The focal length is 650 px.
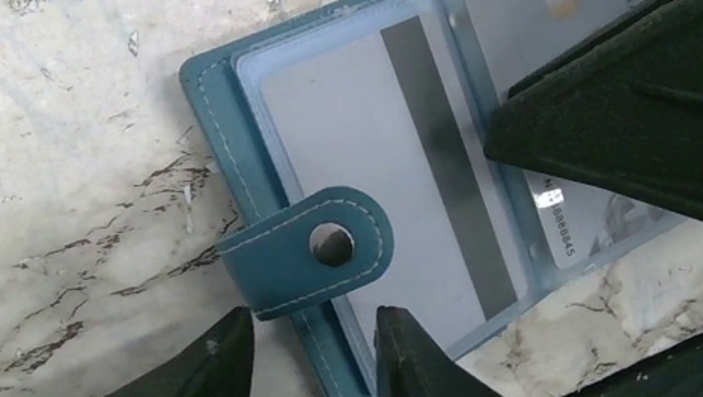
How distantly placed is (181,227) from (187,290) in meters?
0.016

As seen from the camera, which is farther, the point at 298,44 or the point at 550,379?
the point at 550,379

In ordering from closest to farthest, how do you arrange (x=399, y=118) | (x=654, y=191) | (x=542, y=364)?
(x=654, y=191) < (x=399, y=118) < (x=542, y=364)

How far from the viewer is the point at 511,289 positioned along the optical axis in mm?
189

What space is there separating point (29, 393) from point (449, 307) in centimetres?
10.9

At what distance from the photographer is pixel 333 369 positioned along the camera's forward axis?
0.172 m

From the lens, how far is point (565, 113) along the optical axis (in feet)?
0.494

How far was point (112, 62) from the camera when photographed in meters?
0.155

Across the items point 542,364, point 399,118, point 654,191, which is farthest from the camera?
point 542,364

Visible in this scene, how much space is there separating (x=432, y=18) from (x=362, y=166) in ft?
0.146

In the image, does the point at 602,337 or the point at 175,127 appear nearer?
the point at 175,127

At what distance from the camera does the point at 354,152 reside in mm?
167

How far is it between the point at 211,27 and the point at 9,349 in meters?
0.090

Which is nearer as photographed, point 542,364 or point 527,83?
point 527,83

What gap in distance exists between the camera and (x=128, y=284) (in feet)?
0.518

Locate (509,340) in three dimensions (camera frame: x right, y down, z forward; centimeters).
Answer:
(4.9, 4.5, 20.2)

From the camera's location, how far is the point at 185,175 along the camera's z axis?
16.2 centimetres

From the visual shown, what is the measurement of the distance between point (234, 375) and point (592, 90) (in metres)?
0.098

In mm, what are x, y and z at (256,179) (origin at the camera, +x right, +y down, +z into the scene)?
(-23, -4, 160)

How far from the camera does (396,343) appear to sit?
11.6 centimetres

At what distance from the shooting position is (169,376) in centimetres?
9.8

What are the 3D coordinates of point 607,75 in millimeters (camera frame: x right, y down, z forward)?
(56, -27, 144)

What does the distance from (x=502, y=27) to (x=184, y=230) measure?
10.2 cm
